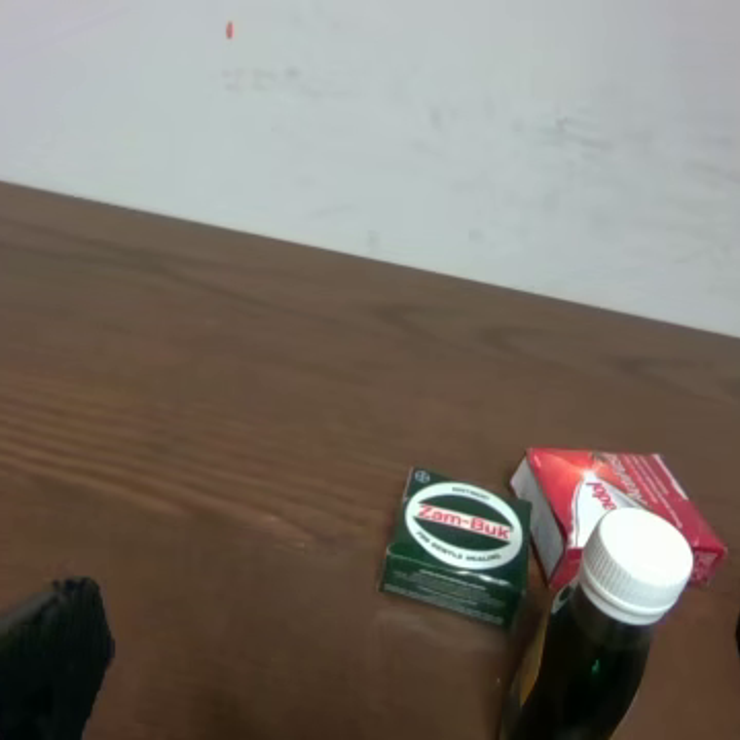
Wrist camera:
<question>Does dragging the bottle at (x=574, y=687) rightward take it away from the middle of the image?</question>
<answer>yes</answer>
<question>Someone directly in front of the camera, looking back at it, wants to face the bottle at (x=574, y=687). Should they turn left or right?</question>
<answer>left</answer>
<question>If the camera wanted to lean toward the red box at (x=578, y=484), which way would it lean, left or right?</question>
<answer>right</answer>
